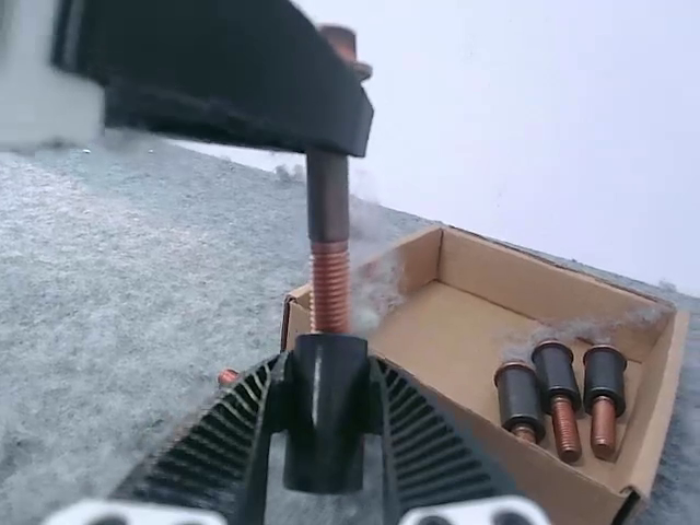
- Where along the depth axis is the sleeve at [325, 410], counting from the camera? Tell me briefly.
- Maybe 0.112 m.
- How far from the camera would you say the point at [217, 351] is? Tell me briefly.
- Approximately 0.257 m.
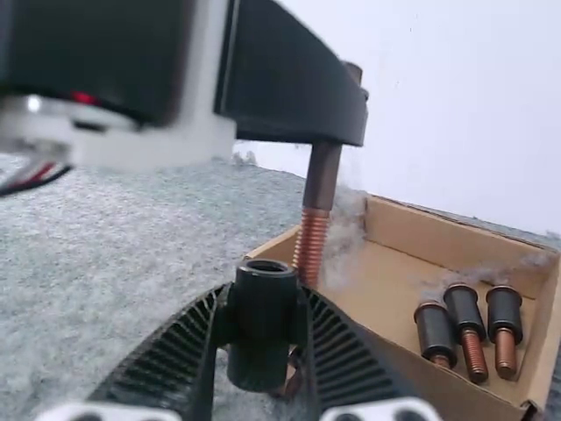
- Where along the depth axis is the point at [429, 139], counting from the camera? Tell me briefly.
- Maybe 0.410 m.
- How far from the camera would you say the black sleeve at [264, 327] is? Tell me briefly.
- Approximately 0.119 m.
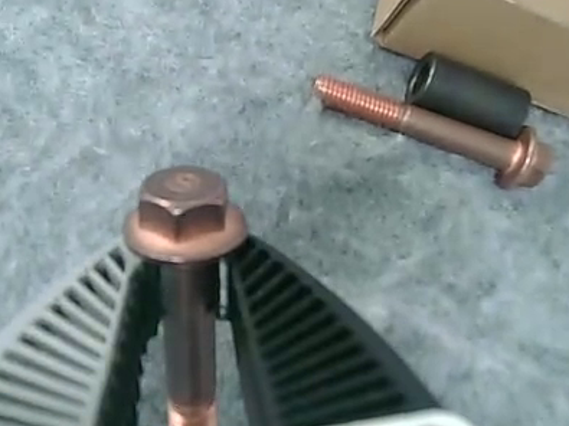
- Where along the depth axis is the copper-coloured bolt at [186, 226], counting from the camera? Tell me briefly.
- Maybe 0.113 m.
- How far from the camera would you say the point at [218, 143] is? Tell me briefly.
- Approximately 0.177 m.
